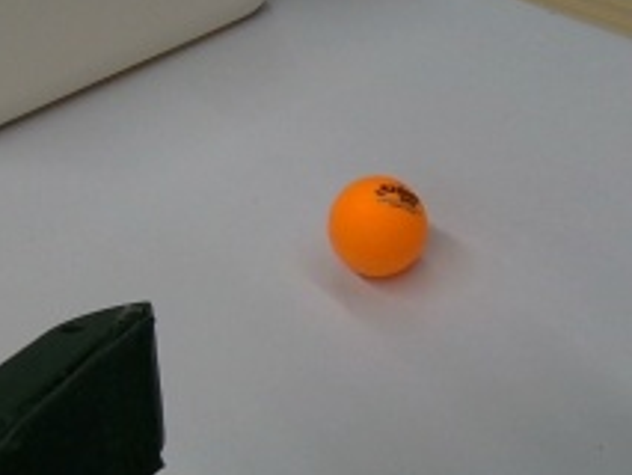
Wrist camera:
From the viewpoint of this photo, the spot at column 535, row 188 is 11.5 inches away.
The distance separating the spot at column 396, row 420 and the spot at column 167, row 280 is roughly 4.7 inches.
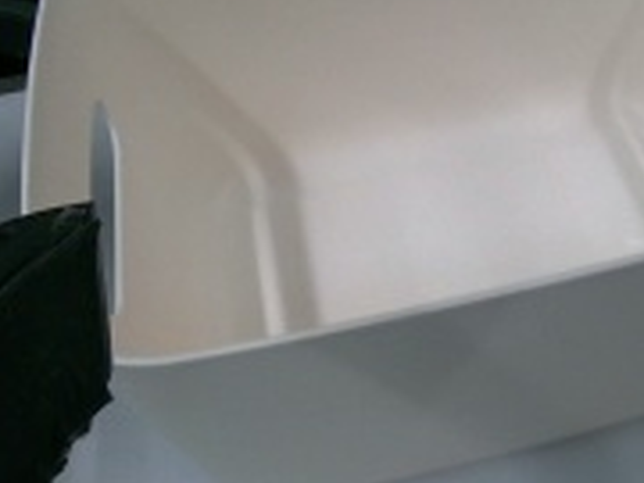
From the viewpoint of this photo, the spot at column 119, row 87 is 11.7 inches away.
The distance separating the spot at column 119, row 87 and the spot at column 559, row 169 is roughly 8.1 inches.
